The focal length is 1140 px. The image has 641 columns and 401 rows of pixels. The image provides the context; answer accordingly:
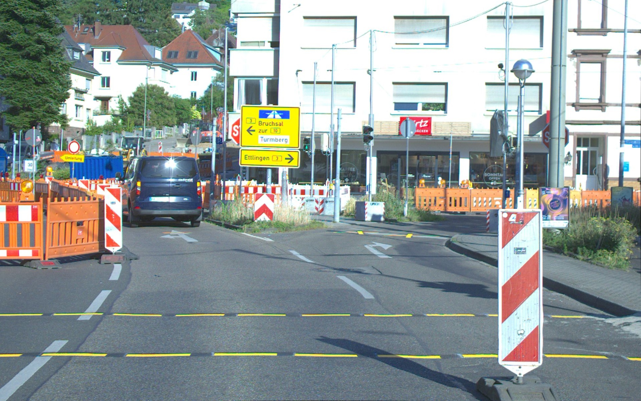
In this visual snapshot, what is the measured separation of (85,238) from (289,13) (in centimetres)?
3541

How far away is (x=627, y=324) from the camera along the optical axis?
38.8 feet

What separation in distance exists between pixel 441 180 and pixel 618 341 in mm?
43414

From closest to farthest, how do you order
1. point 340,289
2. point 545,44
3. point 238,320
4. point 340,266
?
1. point 238,320
2. point 340,289
3. point 340,266
4. point 545,44

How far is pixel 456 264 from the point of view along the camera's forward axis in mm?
19703

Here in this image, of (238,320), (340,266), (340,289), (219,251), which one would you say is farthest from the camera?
(219,251)

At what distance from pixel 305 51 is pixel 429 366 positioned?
146 feet

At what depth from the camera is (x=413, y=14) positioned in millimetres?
52056

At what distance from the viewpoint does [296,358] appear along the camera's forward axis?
9416 millimetres

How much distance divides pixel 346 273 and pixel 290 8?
3716 centimetres

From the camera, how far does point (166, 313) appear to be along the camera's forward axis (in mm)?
12430

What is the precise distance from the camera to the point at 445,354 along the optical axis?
9.81 metres

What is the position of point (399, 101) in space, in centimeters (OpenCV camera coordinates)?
(369, -428, 5218)

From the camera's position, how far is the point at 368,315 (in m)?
12.3

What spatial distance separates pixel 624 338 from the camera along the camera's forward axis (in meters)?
10.9

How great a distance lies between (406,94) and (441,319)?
134ft

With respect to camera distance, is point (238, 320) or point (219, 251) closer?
point (238, 320)

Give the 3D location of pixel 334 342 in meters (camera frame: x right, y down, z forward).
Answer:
(0.14, 1.31, 10.37)

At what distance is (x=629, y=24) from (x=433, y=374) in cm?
4471

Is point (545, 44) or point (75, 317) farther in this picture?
point (545, 44)

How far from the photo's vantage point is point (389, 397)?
790 cm

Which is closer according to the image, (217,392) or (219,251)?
(217,392)

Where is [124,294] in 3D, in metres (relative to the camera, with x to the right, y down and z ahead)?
(-2.45, 1.23, 14.41)
